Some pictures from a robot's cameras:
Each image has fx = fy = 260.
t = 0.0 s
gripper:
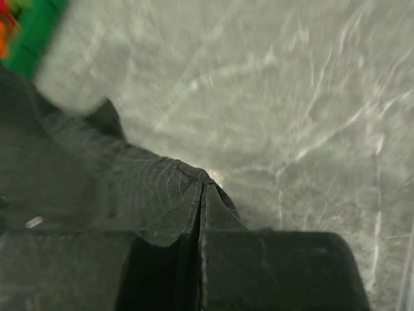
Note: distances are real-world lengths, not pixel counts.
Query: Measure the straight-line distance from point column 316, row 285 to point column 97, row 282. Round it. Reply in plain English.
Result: Approximately 1 inch.
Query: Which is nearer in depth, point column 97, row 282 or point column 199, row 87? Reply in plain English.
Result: Point column 97, row 282 is nearer the lens.
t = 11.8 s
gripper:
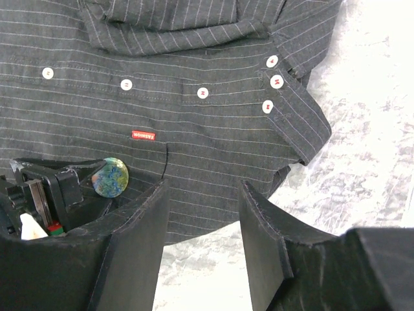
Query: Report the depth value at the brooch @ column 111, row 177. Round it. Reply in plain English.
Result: Looks like 11 inches.
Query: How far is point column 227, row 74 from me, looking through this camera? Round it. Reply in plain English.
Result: Maybe 10 inches.
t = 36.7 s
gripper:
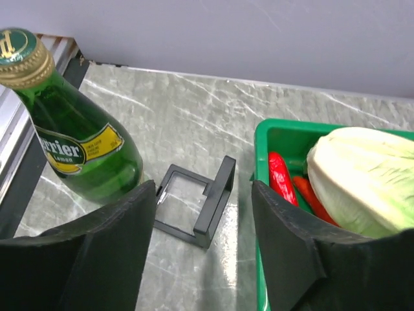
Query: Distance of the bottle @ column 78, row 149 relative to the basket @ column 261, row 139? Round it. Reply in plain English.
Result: About 6 inches.
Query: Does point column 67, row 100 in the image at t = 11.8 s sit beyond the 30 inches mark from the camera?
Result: Nope
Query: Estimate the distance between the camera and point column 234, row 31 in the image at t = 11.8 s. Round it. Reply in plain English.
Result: That's 10 inches.
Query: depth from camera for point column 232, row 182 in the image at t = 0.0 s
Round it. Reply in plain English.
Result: Roughly 16 inches from the viewpoint.
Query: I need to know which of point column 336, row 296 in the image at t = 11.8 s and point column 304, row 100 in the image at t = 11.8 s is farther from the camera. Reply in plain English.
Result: Point column 304, row 100 in the image at t = 11.8 s sits farther back.
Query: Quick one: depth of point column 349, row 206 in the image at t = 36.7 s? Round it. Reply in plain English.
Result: The depth is 8 inches.
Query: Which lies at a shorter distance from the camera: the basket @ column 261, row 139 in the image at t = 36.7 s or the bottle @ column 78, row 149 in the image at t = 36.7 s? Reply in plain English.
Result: The bottle sits closer.
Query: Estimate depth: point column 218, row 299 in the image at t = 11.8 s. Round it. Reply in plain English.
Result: Roughly 12 inches.
